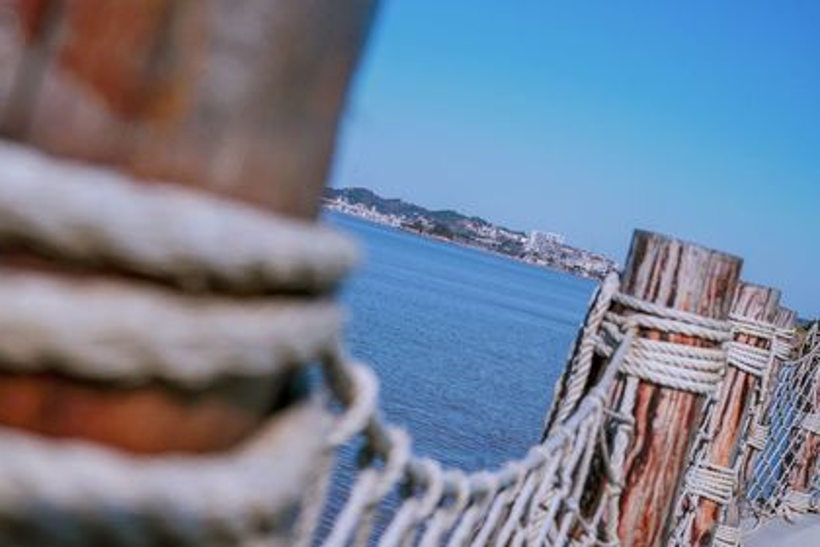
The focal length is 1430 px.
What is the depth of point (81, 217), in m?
2.36
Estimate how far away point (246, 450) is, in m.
2.42
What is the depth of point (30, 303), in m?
2.36
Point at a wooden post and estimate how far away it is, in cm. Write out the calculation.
Position in the image: (735, 401)
Endpoints: (699, 544), (762, 286)
Size in the image = sqrt((762 - 699)^2 + (544 - 286)^2) = 266 px
True size ≈ 90.0 cm
Distance = focal length * true size / size in the image = 1430 * 90.0 / 266 = 483.8 cm
